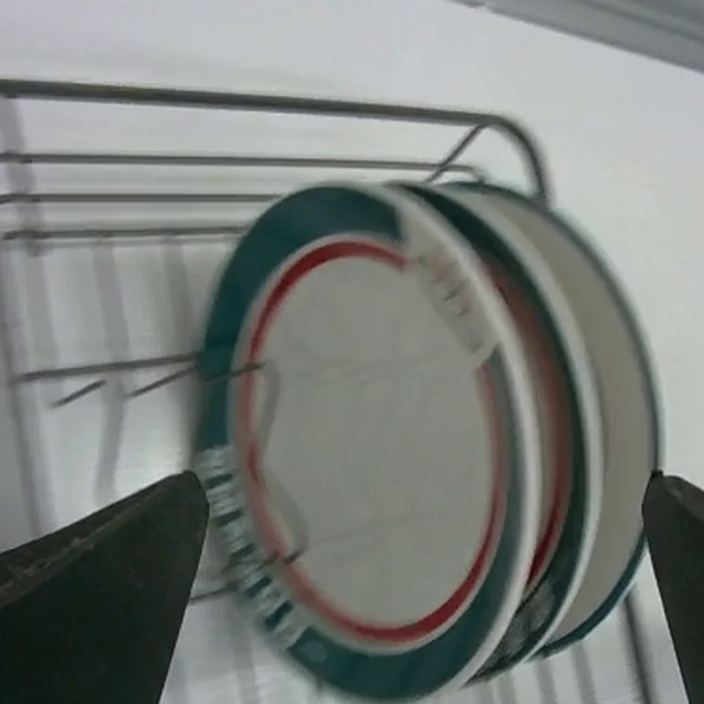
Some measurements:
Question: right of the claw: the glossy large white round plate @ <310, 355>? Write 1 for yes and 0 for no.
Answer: 0

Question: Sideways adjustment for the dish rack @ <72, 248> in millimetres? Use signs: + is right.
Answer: -171

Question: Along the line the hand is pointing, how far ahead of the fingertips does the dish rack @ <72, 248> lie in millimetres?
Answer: 196

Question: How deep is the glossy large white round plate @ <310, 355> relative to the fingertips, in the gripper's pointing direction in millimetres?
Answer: 121

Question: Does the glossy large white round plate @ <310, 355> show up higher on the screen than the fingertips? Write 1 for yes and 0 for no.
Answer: 1

